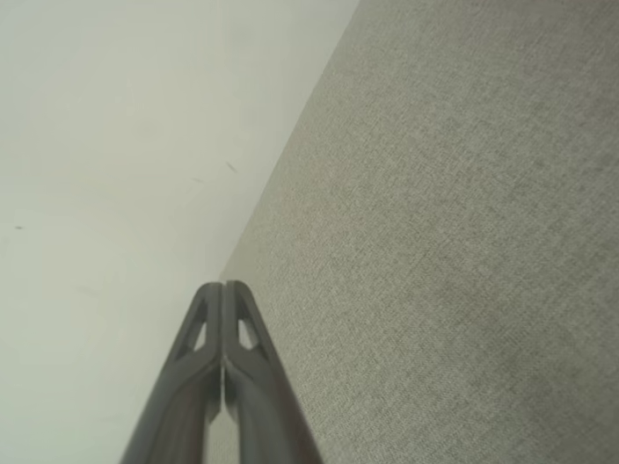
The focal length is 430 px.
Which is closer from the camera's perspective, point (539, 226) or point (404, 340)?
point (539, 226)

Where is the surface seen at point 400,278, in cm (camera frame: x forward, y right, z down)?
(23.4, 4.7, 2.4)

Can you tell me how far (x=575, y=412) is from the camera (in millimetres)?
143

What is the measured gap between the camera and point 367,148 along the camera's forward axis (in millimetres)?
315

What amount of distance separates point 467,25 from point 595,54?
96mm

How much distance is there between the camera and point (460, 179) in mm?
225

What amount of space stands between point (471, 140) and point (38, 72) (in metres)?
0.402

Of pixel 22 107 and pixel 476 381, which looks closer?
pixel 476 381

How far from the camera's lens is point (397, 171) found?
27.4cm

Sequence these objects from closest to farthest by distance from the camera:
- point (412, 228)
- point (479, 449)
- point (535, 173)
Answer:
point (479, 449)
point (535, 173)
point (412, 228)

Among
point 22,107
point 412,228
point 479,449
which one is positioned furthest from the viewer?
point 22,107

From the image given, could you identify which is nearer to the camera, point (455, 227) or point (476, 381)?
point (476, 381)

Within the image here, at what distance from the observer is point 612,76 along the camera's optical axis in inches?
6.97

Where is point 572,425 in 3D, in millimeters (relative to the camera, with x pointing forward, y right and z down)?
(142, 83, 62)

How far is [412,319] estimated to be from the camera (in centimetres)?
21.5

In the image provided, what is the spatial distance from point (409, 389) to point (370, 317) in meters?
0.051

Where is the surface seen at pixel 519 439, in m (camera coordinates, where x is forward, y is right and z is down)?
(0.153, 0.073, 0.072)

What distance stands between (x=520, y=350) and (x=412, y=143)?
14.2 centimetres

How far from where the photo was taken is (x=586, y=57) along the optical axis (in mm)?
190

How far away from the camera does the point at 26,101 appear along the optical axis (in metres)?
0.407

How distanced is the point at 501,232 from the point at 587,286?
4.3cm

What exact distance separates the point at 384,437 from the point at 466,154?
0.465 feet

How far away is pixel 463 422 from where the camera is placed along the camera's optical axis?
173 millimetres
